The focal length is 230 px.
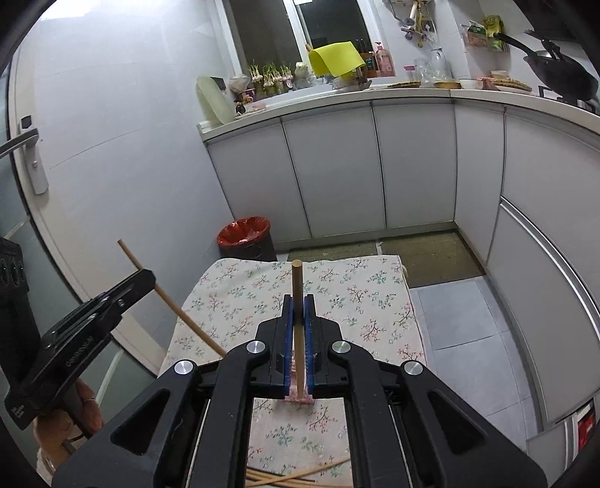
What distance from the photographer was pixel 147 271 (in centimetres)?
15.5

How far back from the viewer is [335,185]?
1.048m

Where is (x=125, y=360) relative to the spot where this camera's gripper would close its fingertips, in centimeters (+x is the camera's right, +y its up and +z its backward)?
(-41.1, -23.4, -24.7)

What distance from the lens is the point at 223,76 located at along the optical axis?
1.177 metres

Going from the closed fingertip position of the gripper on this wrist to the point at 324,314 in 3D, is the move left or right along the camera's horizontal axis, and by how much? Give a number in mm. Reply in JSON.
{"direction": "right", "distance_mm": 55}

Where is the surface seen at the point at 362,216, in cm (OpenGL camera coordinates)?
(30.9, 14.3, -112.2)

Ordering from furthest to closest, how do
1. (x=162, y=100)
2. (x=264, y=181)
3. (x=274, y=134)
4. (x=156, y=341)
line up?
(x=264, y=181) → (x=274, y=134) → (x=162, y=100) → (x=156, y=341)

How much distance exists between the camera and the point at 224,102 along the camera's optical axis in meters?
1.071

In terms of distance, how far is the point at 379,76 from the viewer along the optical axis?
1.130 m

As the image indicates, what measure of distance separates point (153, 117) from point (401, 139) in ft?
3.379

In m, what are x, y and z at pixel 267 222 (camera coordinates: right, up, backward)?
(-0.149, 0.103, -1.043)

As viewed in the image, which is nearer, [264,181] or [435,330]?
[435,330]

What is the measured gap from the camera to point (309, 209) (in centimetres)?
113.6

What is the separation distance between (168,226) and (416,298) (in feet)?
3.275

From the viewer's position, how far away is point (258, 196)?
1.132 meters

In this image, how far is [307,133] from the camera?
3.028ft

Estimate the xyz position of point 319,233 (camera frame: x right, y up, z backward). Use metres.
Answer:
(0.101, 0.064, -1.211)

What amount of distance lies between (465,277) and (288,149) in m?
0.983

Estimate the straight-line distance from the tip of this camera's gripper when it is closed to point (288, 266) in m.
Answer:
0.564

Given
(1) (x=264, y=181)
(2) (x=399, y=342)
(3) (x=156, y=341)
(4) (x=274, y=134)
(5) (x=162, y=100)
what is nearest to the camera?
(2) (x=399, y=342)

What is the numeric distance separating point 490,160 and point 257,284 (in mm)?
923

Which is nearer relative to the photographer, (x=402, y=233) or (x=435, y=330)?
(x=435, y=330)

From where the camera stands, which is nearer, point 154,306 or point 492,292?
point 154,306

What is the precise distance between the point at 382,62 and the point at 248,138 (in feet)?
3.381

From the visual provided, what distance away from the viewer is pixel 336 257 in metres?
1.183

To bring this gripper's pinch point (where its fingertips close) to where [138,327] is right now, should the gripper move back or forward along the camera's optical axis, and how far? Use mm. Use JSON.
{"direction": "forward", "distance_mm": 310}

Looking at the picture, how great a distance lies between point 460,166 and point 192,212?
1222 millimetres
